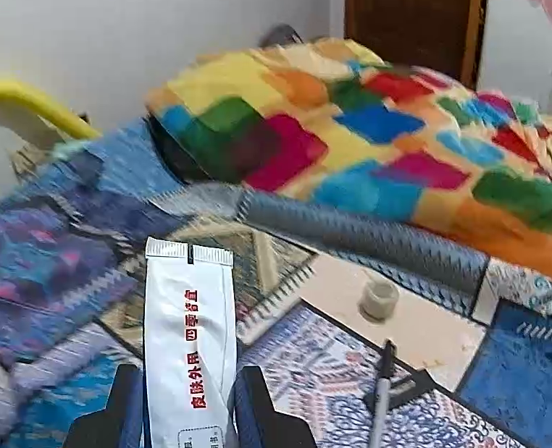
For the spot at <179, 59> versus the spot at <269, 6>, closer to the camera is the spot at <179, 59>.
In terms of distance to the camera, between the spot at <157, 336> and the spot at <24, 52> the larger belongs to the spot at <24, 52>.
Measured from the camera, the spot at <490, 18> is 168.5 centimetres away.
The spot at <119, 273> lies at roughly 49.1 centimetres from the camera.
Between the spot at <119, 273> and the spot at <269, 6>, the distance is 196.7 centimetres.
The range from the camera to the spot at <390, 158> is 69.8 centimetres.
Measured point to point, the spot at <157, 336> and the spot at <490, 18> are 209.7 centimetres apart.
